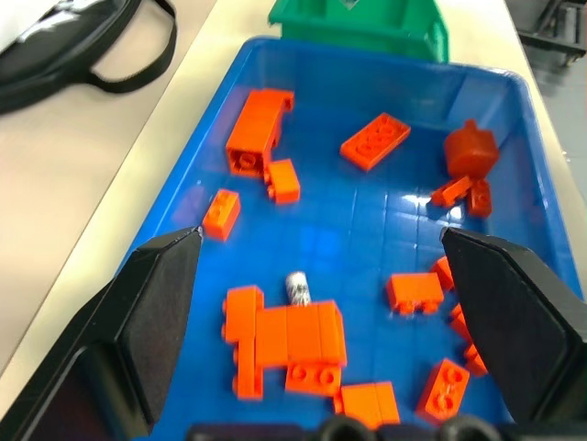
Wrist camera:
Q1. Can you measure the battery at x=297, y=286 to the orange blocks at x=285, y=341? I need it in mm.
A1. approx 39 millimeters

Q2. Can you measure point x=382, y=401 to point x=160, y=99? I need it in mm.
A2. approx 315 millimeters

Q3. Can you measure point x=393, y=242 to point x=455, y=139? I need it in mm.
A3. approx 103 millimeters

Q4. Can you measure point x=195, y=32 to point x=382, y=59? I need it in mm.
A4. approx 236 millimeters

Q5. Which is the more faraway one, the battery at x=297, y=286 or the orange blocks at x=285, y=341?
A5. I'd go with the battery.

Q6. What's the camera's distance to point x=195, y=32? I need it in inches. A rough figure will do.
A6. 16 inches from the camera.

